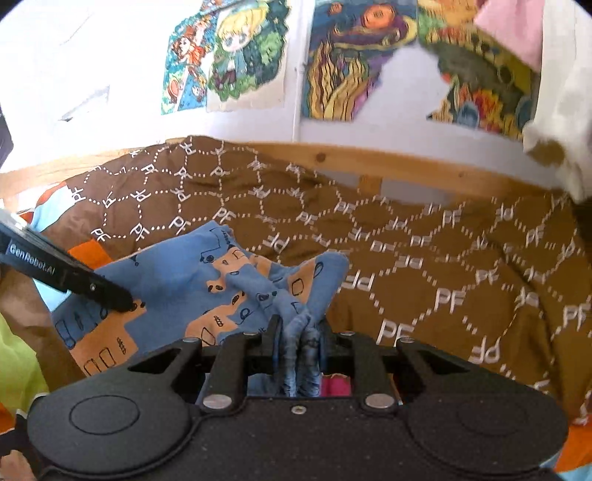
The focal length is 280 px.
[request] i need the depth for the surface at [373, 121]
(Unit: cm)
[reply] About 53.5 centimeters
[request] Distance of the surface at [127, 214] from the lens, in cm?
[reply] About 38.6 centimeters
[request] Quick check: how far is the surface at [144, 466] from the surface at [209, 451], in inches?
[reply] About 0.5 inches
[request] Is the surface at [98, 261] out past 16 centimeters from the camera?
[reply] Yes
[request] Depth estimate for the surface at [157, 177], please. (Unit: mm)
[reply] About 438 millimeters
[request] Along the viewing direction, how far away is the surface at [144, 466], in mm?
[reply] About 32 millimeters
